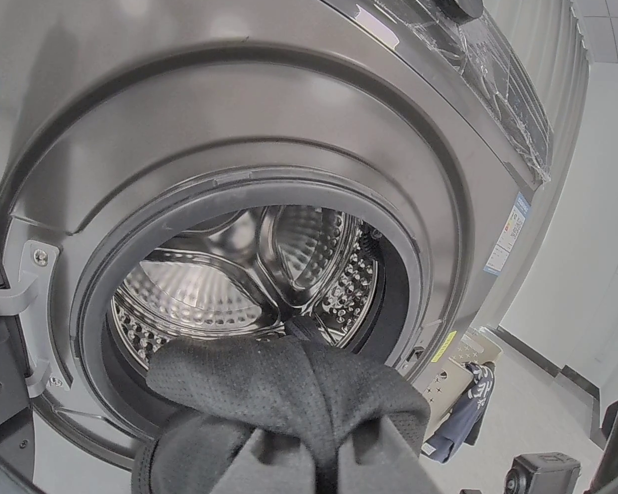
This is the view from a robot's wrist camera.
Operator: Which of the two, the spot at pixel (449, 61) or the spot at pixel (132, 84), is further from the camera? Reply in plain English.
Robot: The spot at pixel (449, 61), it's more distant.
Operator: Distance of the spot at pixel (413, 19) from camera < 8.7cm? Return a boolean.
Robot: false
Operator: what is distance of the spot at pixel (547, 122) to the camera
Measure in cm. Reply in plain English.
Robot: It's about 24.4cm away.
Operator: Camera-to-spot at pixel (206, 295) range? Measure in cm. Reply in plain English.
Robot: Maybe 50.7cm.
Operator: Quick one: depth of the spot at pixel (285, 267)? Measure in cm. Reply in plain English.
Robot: It's 54.7cm away.
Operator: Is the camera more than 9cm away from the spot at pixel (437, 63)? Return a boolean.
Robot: true
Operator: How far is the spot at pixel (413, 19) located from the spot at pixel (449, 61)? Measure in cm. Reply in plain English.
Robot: Straight line: 4.4cm.
